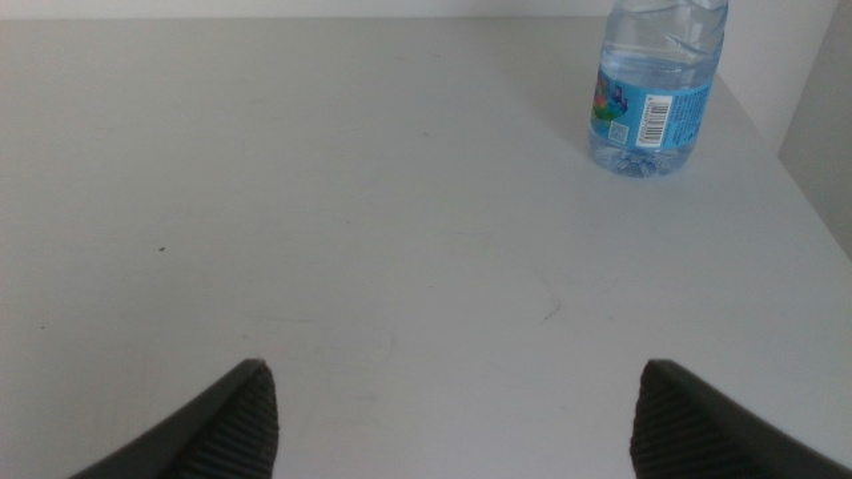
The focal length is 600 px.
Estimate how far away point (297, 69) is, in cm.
50.2
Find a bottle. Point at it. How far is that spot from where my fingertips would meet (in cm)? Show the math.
Where the fingertips would meet: at (459, 398), depth ≈ 11.9 cm
Bottle: at (660, 51), depth ≈ 32.4 cm
Ahead = object depth − fingertip depth = 32.4 − 11.9 = 20.5 cm
Right of the fingertips ≈ 11.9 cm
Down from the fingertips ≈ -13.2 cm
Total distance = √(ahead² + right² + down²) = √(20.5² + 11.9² + (-13.2)²) = 27.1 cm
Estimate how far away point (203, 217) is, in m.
0.35
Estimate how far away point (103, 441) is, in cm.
24.6
